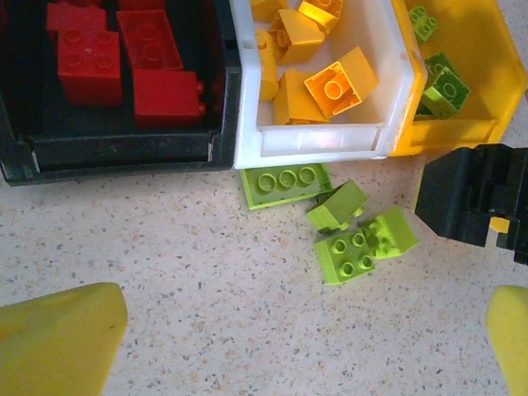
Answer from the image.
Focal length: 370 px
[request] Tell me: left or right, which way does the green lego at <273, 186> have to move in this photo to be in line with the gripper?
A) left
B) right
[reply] B
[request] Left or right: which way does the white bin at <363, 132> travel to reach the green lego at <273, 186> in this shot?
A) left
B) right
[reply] A
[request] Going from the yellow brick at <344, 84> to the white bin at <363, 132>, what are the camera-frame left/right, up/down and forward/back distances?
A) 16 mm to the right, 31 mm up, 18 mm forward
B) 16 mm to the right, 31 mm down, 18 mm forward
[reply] B
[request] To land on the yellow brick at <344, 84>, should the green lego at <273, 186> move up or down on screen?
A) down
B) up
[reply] B
